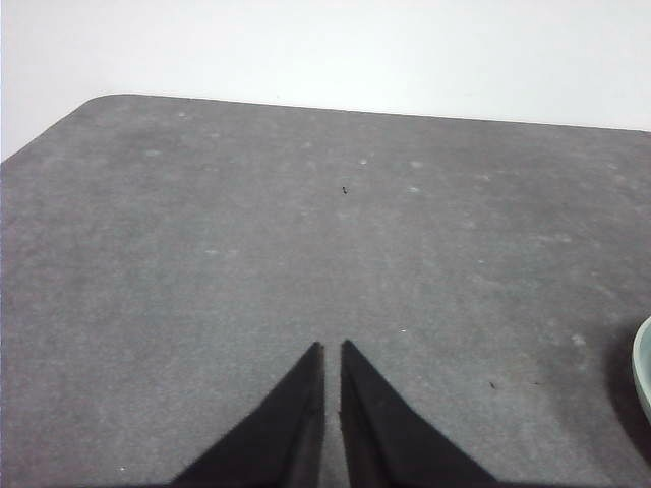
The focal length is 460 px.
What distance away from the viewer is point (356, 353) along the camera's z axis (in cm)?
11.3

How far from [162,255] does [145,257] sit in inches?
0.45

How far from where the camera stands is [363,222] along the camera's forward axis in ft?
1.40

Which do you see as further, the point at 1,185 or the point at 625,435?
the point at 1,185

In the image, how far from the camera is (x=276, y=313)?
310mm

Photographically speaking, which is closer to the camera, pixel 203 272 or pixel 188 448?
pixel 188 448

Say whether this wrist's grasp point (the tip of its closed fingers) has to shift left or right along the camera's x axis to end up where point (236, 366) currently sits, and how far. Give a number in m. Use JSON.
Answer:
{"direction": "left", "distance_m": 0.057}

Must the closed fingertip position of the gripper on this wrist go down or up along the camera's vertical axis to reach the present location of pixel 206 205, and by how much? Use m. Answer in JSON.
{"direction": "up", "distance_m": 0.065}

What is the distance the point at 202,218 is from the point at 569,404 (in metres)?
0.31

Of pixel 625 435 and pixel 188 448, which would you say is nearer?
pixel 188 448

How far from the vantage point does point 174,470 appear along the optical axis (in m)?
0.21

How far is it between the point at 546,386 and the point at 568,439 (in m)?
0.04

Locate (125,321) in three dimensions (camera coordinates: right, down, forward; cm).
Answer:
(-13.0, 4.9, 29.1)

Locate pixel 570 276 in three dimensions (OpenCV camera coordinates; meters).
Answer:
(0.193, 0.026, 0.378)

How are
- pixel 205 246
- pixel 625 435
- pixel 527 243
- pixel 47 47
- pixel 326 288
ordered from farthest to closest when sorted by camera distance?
1. pixel 47 47
2. pixel 527 243
3. pixel 205 246
4. pixel 326 288
5. pixel 625 435

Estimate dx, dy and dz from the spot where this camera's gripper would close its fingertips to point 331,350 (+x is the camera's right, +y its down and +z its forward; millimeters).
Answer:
(-2, 36, 163)

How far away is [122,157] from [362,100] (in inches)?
14.32

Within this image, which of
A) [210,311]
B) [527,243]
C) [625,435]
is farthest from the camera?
[527,243]

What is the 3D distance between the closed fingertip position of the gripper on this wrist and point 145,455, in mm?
148

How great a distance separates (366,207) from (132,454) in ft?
0.97

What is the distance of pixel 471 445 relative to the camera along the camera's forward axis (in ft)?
0.78

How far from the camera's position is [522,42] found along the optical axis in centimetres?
67.1

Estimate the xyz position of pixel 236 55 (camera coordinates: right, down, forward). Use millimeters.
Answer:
(-138, -272, 665)

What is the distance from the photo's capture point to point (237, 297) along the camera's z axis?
1.053 feet

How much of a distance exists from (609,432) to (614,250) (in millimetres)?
219

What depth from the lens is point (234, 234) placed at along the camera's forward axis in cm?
38.9

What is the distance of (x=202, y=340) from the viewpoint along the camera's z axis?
28.4 cm
